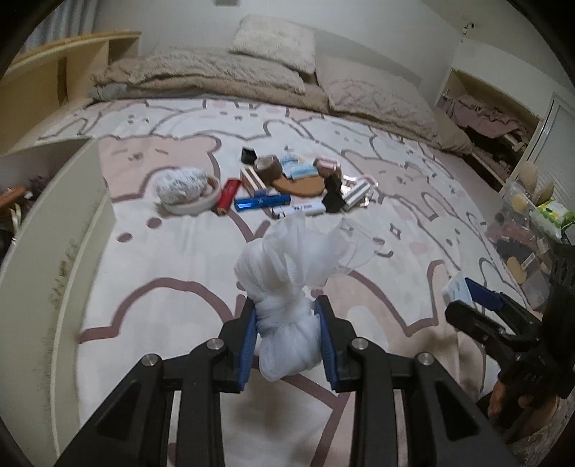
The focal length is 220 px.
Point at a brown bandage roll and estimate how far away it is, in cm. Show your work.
Location: (268, 167)
Edge pixels: (258, 175), (278, 160)
Apparent span = √((278 - 258)² + (175 - 160)²) = 25 px
Physical span ≈ 3.9 cm
Distance from the camera = focal length · physical span / apparent span = 220 · 3.9 / 25 = 34.3 cm
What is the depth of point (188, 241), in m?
0.235
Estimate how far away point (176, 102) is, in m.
0.522
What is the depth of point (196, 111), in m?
0.502
